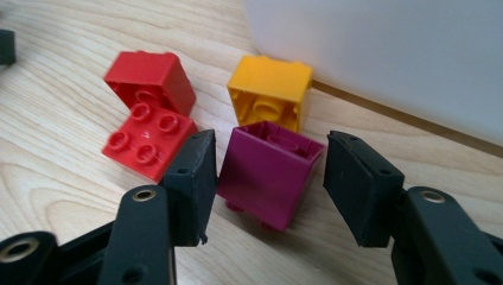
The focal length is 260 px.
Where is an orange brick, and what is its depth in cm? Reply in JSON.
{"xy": [269, 92], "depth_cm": 10.2}
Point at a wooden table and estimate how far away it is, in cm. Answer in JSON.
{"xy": [53, 178], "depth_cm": 13.3}
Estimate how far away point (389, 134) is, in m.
0.120
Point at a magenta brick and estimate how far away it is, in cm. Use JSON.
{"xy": [267, 178], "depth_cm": 8.0}
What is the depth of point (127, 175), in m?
0.128
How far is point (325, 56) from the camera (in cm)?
11.0
